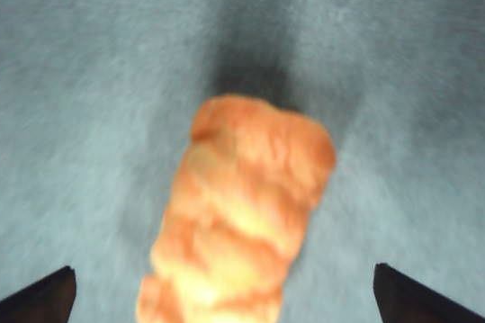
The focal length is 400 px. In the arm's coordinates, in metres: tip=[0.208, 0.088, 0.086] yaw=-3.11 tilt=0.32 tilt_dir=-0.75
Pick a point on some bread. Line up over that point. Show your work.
Bread: at (235, 263)
Spot straight below the gripper: (239, 256)
Offset right in the picture ≈ -0.001 m
Offset up in the picture ≈ -0.002 m
Picture right, in the arm's axes = (cos(yaw), sin(yaw)) = (cos(-3.11), sin(-3.11)) = (-1.000, -0.032)
Picture up, in the arm's axes = (-sin(yaw), cos(yaw)) = (0.032, -1.000)
Move = offset right × picture right + offset up × picture up = -0.001 × (-1.000, -0.032) + (-0.002) × (0.032, -1.000) = (0.001, 0.002) m
Target = tip + move = (0.208, 0.088) + (0.001, 0.002) = (0.209, 0.090) m
Distance to move = √(0.001² + 0.002²) = 0.002 m
Lined up to begin with (within 0.02 m)? 0.002 < 0.02, so yes
